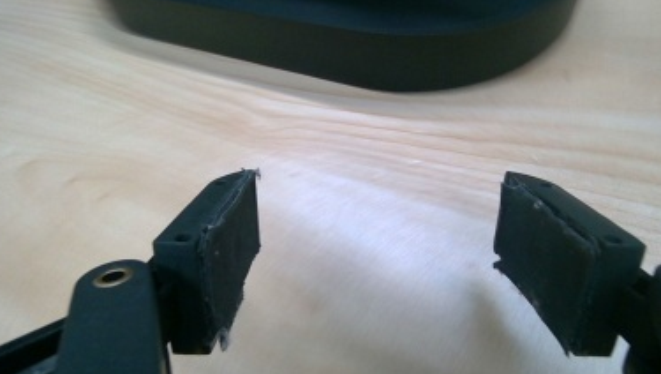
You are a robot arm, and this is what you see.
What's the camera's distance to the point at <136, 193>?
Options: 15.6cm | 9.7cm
15.6cm
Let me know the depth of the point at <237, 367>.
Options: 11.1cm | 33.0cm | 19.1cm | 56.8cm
11.1cm
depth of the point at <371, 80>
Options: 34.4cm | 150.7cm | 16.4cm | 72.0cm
16.4cm
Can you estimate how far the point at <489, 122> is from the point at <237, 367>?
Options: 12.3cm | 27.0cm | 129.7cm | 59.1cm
12.3cm
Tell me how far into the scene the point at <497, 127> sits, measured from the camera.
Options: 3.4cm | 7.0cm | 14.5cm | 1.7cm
14.5cm
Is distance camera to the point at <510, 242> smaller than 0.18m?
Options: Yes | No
Yes
